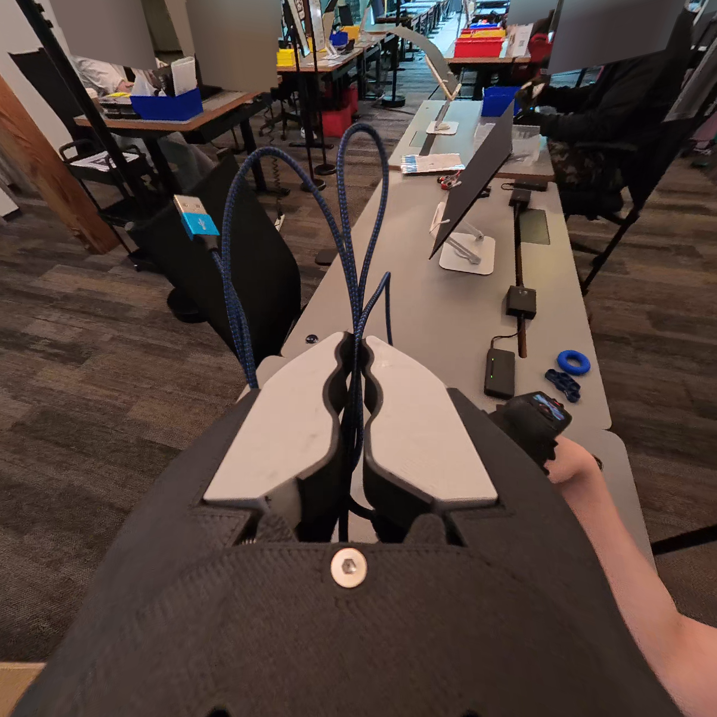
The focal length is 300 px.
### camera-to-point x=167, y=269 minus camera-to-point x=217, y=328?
-0.112 metres

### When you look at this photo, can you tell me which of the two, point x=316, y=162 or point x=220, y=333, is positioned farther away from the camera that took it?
Point x=316, y=162

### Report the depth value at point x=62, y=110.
1.971 metres

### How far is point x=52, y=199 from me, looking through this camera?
2.020 metres

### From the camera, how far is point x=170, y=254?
0.638 metres

